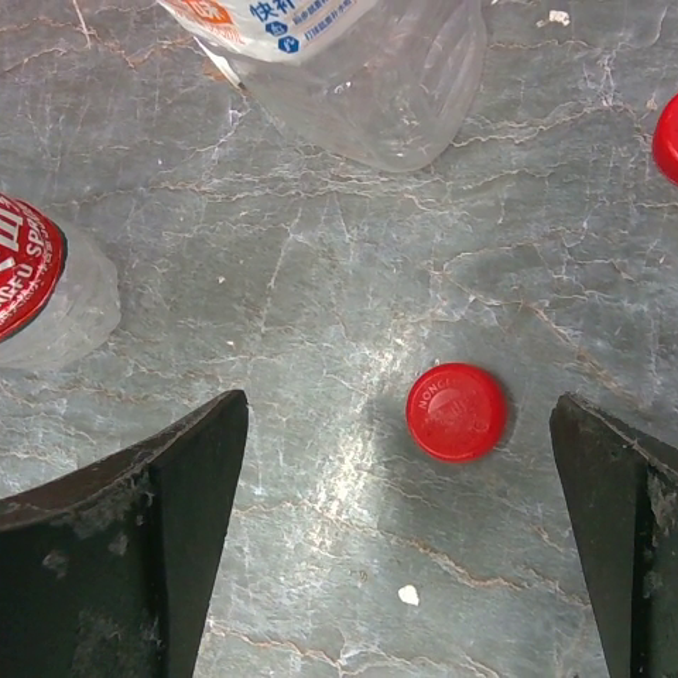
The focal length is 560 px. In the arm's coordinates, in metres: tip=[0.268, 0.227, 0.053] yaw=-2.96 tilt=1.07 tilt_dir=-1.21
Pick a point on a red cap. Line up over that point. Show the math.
Red cap: at (454, 410)
Where the gripper would land: (426, 409)
Gap right in the picture ≈ 0.009 m
Gap up in the picture ≈ 0.000 m
Picture right, in the arm's axes = (cos(yaw), sin(yaw)) = (cos(-2.96), sin(-2.96)) = (-0.984, -0.181)
Picture up, in the arm's axes = (-sin(yaw), cos(yaw)) = (0.181, -0.984)
Move = gap right × picture right + gap up × picture up = 0.009 × (-0.984, -0.181) + 0.000 × (0.181, -0.984) = (-0.009, -0.002) m
New position = tip + move = (0.268, 0.227) + (-0.009, -0.002) = (0.259, 0.225) m
Length of the move = √((-0.009)² + (-0.002)²) = 0.009 m
Lined up already (within 0.02 m)? 0.009 < 0.02, so yes
